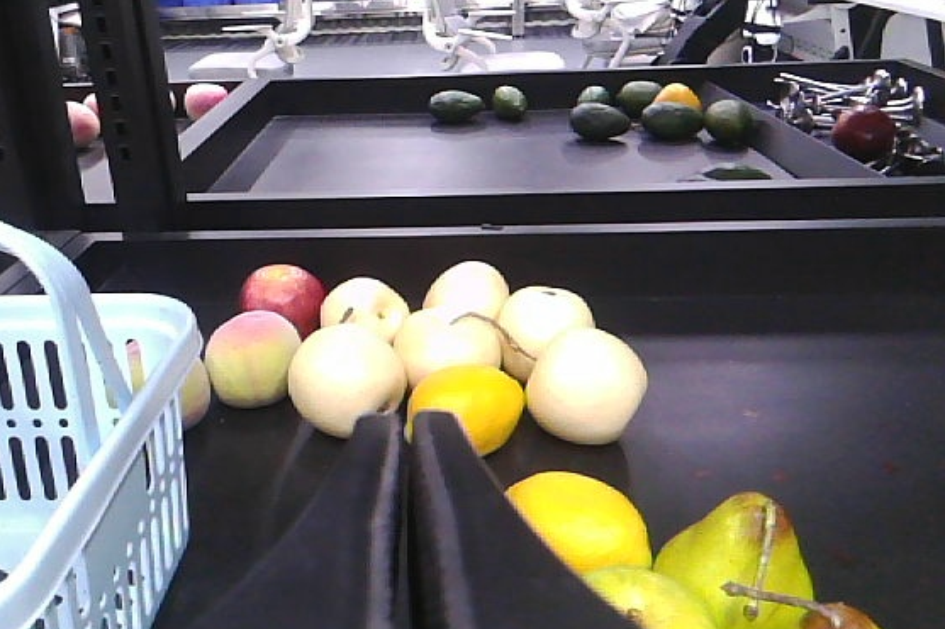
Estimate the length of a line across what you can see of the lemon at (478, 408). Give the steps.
True size: about 7.5 cm
Opposite edges: (413, 390), (518, 420)
Size in the image = sqrt((518 - 413)^2 + (420 - 390)^2) = 109 px
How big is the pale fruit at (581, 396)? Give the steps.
True size: about 7.9 cm
Opposite edges: (561, 436), (612, 335)
Size in the image = sqrt((612 - 561)^2 + (436 - 335)^2) = 113 px
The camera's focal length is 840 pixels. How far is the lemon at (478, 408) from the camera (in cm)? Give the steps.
Depth = focal length * true size / size in the image = 840 * 7.5 / 109 = 57.8 cm
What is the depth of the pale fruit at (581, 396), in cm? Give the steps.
Depth = focal length * true size / size in the image = 840 * 7.9 / 113 = 58.7 cm
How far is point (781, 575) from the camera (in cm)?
39.2
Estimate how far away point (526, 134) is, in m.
1.398
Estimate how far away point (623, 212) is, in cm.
89.3
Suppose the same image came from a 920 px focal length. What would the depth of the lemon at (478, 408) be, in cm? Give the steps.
Depth = focal length * true size / size in the image = 920 * 7.5 / 109 = 63.3 cm
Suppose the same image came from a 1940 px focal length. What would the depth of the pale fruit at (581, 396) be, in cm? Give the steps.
Depth = focal length * true size / size in the image = 1940 * 7.9 / 113 = 135.6 cm
